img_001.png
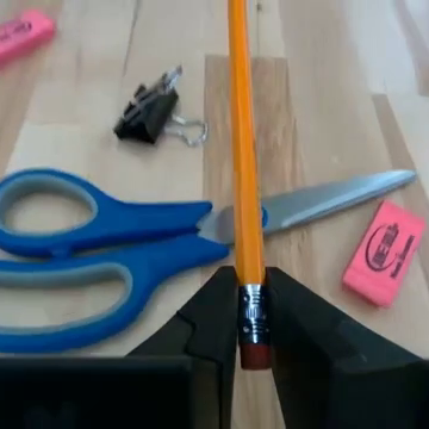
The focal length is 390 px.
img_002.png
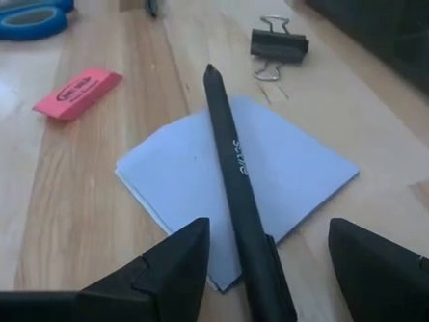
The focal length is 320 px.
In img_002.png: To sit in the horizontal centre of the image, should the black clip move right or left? Left.
